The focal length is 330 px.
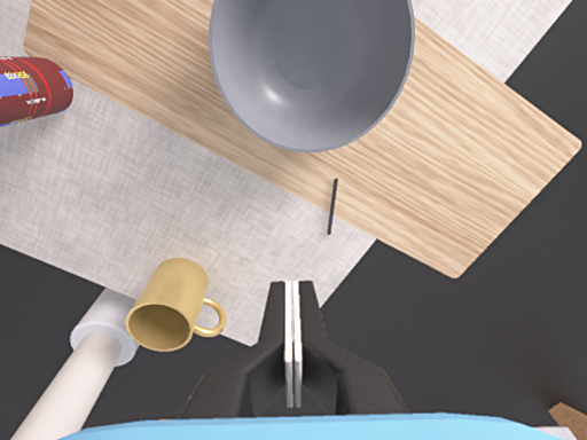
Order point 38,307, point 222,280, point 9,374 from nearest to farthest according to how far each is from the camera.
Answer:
point 222,280
point 38,307
point 9,374

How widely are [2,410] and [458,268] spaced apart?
7.991 feet

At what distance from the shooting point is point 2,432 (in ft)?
6.122

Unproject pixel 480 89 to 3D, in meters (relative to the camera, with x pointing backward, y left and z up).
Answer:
(-0.351, -0.199, 0.138)

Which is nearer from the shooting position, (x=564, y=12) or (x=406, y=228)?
(x=406, y=228)

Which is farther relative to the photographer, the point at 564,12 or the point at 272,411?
the point at 272,411

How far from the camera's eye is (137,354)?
1624 millimetres

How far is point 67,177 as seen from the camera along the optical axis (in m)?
0.382

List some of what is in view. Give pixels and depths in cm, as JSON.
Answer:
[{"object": "bowl", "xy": [311, 67], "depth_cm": 33.3}, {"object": "mug", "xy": [180, 293], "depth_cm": 37.9}]

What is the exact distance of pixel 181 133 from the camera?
36.3 centimetres

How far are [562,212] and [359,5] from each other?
1.468 metres

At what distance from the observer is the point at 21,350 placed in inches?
62.67

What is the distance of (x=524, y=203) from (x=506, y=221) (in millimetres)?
30

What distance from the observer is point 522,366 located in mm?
1730

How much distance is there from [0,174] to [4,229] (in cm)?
7.5

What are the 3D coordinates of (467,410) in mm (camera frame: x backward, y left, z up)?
(-1883, -991, -1089)

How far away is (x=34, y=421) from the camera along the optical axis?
344mm

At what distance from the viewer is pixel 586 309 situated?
61.74 inches
